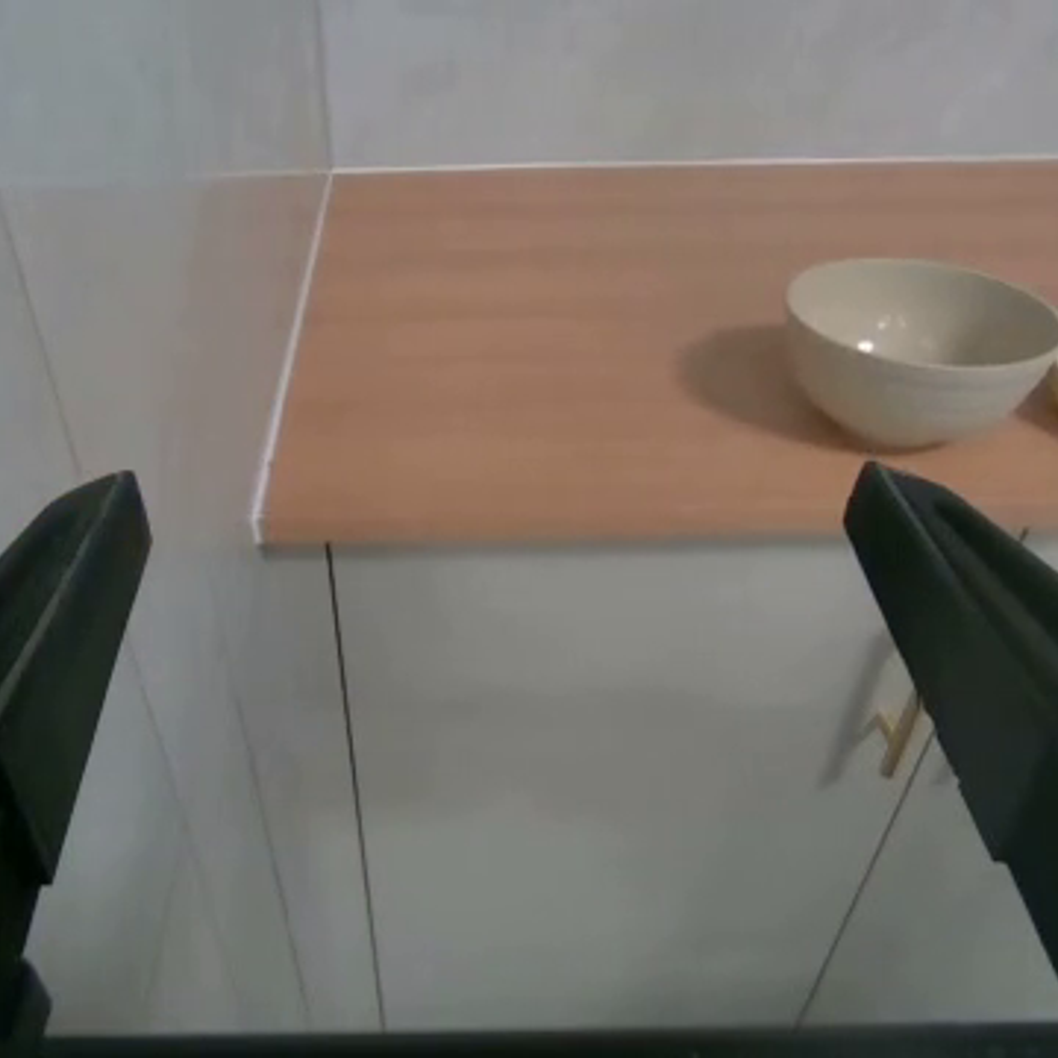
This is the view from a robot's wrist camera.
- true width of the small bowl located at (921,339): 140 mm
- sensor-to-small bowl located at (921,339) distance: 575 mm
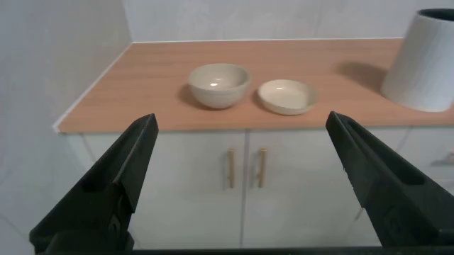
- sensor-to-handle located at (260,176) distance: 607 mm
